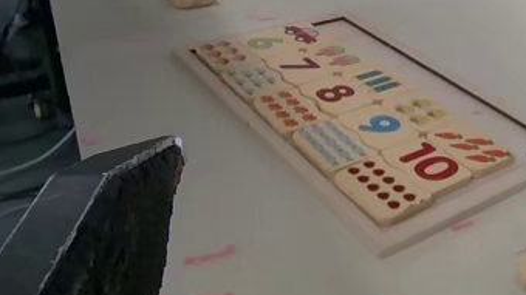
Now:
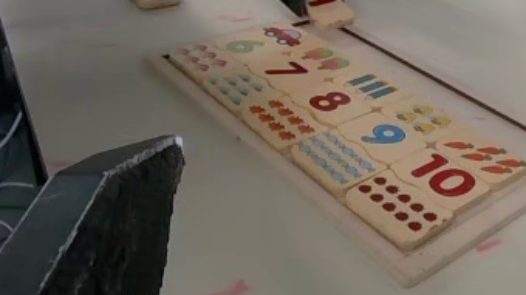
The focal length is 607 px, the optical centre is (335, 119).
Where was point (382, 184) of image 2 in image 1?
[370, 167]
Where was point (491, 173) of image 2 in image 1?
[475, 161]
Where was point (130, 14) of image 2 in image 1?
[166, 13]
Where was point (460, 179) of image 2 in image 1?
[444, 166]
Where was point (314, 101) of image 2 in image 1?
[321, 93]
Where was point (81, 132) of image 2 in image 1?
[111, 115]
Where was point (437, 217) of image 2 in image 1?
[415, 197]
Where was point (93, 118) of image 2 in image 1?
[123, 104]
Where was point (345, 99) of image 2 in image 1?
[350, 92]
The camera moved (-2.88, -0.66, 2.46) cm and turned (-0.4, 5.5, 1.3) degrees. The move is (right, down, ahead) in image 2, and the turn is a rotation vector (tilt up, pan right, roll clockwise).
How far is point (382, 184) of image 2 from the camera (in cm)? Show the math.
In image 1: (370, 167)
Lens distortion: small
Corrected for the turn = (370, 167) rotated by (0.4, -5.5, -1.3) degrees = (313, 163)
Parallax in x = 313 - 382 = -69 px
Pixels from centre = 313 - 335 = -22 px
Depth = (focal length * move right - pixels from centre * move ahead) / parallax = (607 * (-2.88) - (-22) * 2.46) / (-69) = (-1748.16 - (-54.12)) / (-69) = -1694.04 / (-69) = 24.6 cm
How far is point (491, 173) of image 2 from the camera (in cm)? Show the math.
In image 1: (475, 161)
Lens distortion: small
Corrected for the turn = (475, 161) rotated by (0.4, -5.5, -1.3) degrees = (416, 154)
Parallax in x = 416 - 491 = -75 px
Pixels from centre = 416 - 335 = 81 px
Depth = (focal length * move right - pixels from centre * move ahead) / parallax = (607 * (-2.88) - 81 * 2.46) / (-75) = (-1748.16 - 199.26) / (-75) = -1947.42 / (-75) = 26.0 cm
